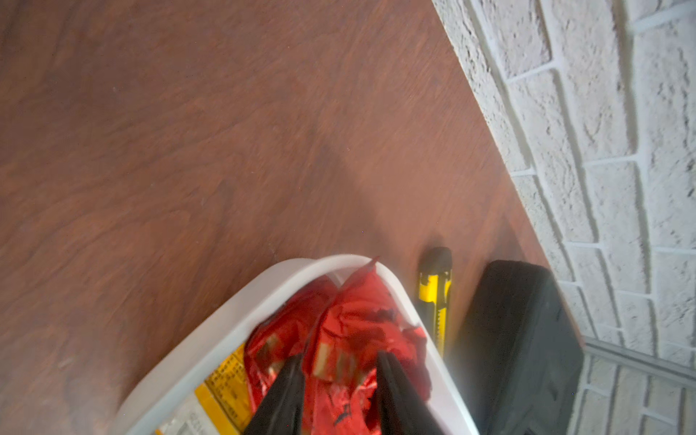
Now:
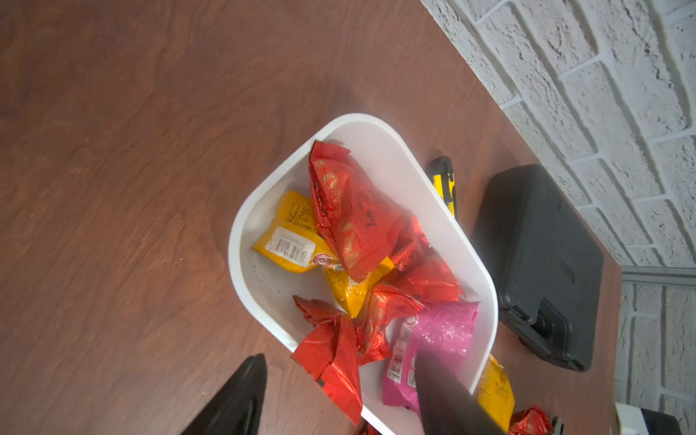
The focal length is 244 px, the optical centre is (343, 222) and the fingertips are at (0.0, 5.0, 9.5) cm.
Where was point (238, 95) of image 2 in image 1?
[150, 162]
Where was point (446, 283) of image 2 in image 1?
out of view
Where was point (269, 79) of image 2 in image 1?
[213, 137]
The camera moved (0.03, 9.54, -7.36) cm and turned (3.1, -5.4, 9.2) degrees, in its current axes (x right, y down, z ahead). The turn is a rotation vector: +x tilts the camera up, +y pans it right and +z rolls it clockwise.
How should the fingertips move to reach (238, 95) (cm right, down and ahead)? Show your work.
In image 1: (150, 162)
Lens distortion: small
Without the rotation = (150, 162) rotated by (-3.1, 5.4, -9.2) degrees = (181, 207)
Parallax in y = 207 − 95 = 112 px
Pixels from centre = 207 − 222 = -15 px
Depth = (focal length × move down − pixels from centre × move ahead) ÷ parallax = (244 × 9.54 − (-15) × (-7.36)) ÷ 112 = (2327.76 − 110.4) ÷ 112 = 2217.36 ÷ 112 = 19.8 cm
Right of the camera ≈ -8.5 cm
Down from the camera ≈ -9.7 cm
From the fingertips = (right, down, depth) − fingertips = (-8.5, -9.7, 19.8) − (0.0, 5.0, 9.5) = (-8.5, -14.7, 10.3) cm
Between the fingers? no
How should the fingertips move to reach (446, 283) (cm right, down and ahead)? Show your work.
In image 1: out of view, so can't triangulate
Estimated depth ≈ 20.4 cm
Right of the camera ≈ 8.6 cm
Down from the camera ≈ 4.8 cm
From the fingertips = (right, down, depth) − fingertips = (8.6, 4.8, 20.4) − (0.0, 5.0, 9.5) = (8.6, -0.2, 10.9) cm
Between the fingers? no
